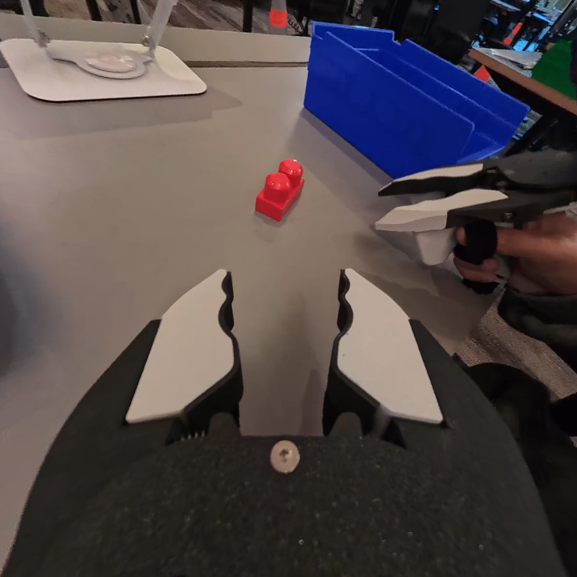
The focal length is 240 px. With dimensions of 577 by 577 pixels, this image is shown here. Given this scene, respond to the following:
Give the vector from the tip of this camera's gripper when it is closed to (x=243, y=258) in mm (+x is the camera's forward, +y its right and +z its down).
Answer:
(85, -41, -18)

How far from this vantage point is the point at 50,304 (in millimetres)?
170

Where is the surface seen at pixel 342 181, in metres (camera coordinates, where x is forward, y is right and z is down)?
(0.335, 0.075, -0.149)

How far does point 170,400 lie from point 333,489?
0.144ft

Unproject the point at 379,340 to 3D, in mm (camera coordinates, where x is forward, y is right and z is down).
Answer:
(81, 30, 17)

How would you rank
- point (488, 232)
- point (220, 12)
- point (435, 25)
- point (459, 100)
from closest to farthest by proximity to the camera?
point (488, 232) → point (459, 100) → point (435, 25) → point (220, 12)

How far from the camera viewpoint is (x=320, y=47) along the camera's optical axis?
352 millimetres

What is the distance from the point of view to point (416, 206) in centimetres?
20.5

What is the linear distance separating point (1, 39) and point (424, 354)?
24.53 inches

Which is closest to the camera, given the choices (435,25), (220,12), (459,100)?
(459,100)

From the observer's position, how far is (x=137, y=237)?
0.215 metres

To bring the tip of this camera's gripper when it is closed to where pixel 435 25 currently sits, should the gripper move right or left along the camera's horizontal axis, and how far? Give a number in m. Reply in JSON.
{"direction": "right", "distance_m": 0.923}

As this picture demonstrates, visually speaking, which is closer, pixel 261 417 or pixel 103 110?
pixel 261 417

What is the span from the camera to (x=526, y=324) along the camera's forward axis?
253 millimetres

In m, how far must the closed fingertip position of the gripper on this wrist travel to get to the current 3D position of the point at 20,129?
0.338

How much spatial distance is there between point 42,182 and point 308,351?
28.7 cm

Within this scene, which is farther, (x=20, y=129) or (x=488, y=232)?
(x=20, y=129)

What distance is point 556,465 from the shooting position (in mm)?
200

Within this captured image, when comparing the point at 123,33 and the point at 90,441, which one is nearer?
the point at 90,441

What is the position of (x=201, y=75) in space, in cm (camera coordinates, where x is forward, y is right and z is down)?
(40.9, -14.7, -35.9)

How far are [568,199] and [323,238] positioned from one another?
183mm

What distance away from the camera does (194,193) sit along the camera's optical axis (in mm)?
260

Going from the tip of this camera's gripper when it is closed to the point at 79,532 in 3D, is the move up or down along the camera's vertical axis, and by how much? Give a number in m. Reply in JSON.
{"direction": "down", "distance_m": 0.050}

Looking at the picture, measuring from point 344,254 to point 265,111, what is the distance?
11.70 inches

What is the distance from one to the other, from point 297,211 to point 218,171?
10.6cm

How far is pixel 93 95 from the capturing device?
306 millimetres

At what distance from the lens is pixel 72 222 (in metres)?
0.209
